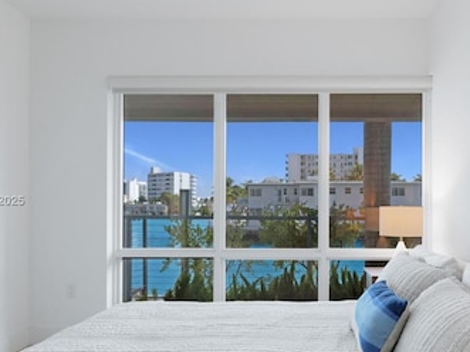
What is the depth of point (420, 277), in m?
2.067
